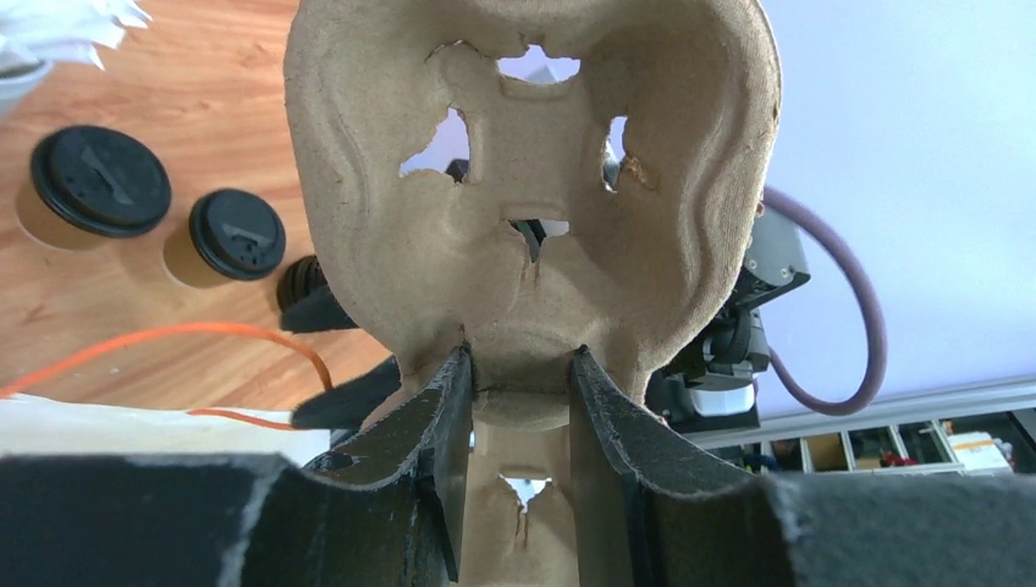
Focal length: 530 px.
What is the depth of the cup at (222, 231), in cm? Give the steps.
Actual size ≈ 8.2 cm
Edges: (216, 191), (230, 280)
Apparent size = sqrt((230 - 216)^2 + (280 - 191)^2) = 90 px
Depth = focal length * actual size / apparent size = 530 * 8.2 / 90 = 48.3 cm
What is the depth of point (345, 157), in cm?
11.7
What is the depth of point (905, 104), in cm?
69.4
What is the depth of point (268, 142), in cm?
66.2
